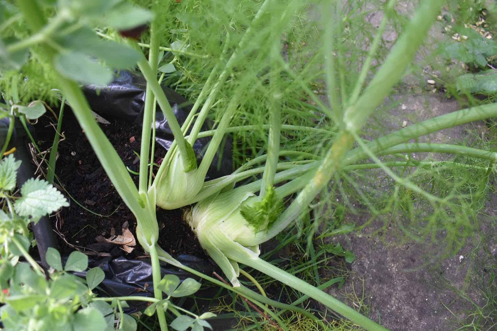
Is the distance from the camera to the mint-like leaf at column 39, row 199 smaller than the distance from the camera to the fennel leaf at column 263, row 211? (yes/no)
yes
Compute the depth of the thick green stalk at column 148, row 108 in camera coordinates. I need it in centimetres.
80.4
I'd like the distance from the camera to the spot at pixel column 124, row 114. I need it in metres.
1.002
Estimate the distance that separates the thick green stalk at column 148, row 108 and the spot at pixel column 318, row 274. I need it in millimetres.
492
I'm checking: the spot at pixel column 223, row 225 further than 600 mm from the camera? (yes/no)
yes
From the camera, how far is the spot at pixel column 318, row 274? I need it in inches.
42.6
